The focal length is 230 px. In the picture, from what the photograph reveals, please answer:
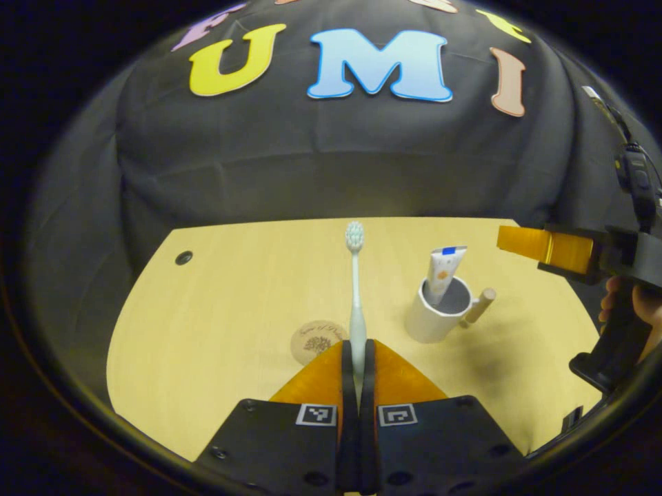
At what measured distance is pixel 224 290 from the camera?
0.42m

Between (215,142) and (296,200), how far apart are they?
35.1 cm

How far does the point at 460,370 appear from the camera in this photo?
9.66 inches

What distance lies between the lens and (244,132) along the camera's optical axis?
0.52 m

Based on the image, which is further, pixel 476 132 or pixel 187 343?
pixel 476 132

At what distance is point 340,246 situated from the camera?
1.724ft

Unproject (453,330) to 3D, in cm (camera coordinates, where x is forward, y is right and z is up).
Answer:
(31.0, 20.7, -16.4)

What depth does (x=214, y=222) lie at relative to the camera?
699mm

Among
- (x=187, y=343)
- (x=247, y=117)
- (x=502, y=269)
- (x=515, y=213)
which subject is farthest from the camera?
(x=515, y=213)

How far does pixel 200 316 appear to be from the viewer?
362 mm

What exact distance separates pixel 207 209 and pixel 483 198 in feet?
3.26

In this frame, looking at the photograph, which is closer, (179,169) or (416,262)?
(416,262)

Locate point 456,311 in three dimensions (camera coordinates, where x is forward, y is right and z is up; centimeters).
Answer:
(27.7, 18.5, -10.9)

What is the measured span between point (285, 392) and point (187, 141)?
2.569ft

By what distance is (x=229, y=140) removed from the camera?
0.54m

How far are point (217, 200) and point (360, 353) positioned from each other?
71.0 centimetres

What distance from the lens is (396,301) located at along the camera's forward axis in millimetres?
380

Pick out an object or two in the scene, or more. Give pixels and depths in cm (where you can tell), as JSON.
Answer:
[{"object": "pale toothbrush", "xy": [356, 290]}, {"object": "round coaster", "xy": [314, 341], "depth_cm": 31.5}, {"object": "wooden desktop", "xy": [226, 304], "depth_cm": 38.9}, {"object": "white cup", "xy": [436, 313], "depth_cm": 24.1}, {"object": "toothpaste tube", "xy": [445, 270]}]
